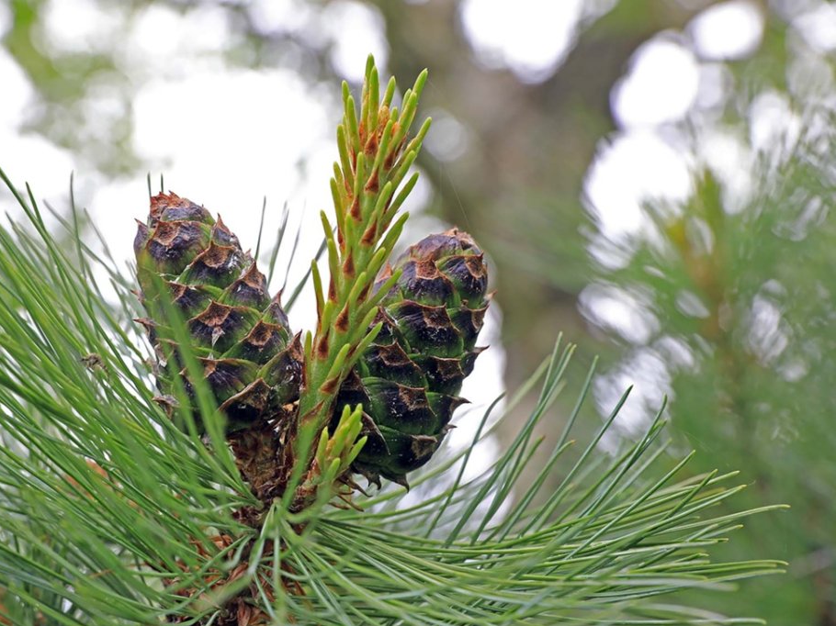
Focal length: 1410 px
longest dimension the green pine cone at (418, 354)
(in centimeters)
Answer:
5.5 centimeters
